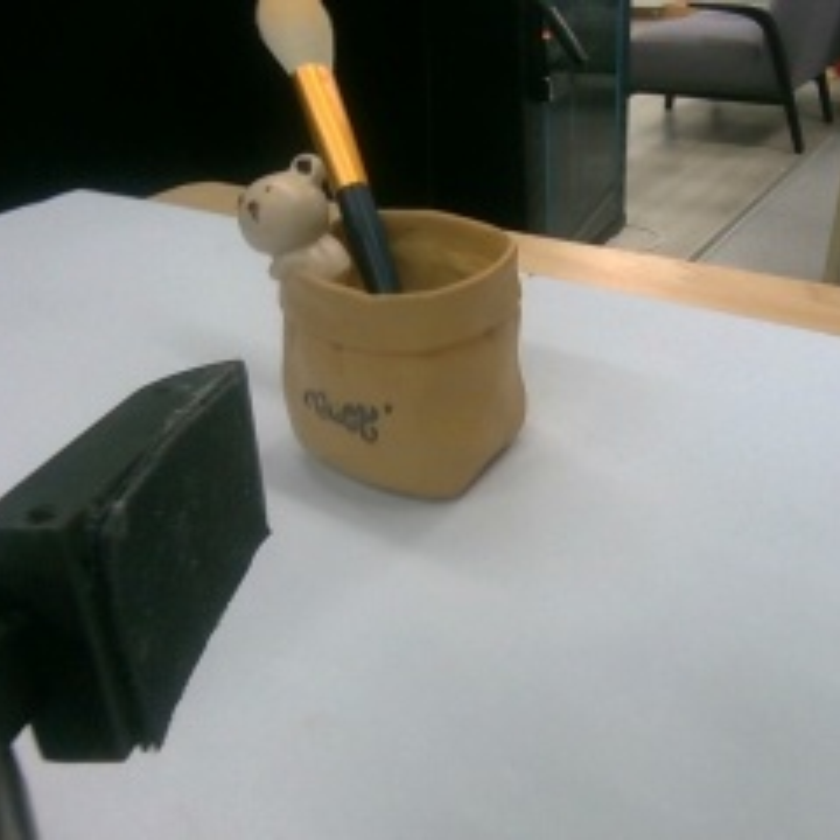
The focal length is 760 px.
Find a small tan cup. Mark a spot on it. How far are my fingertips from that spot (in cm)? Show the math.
Where the fingertips would meet: at (583, 463), depth ≈ 11.2 cm
Small tan cup: at (404, 386), depth ≈ 23.3 cm
Forward = object depth - fingertip depth = 23.3 - 11.2 = 12.1 cm
Right of the fingertips ≈ -4.5 cm
Down from the fingertips ≈ -1.6 cm
Total distance = √(forward² + right² + down²) = √(12.1² + (-4.5)² + (-1.6)²) = 13.0 cm
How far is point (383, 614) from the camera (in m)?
0.219
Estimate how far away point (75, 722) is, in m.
0.069
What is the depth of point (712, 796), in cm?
17.0
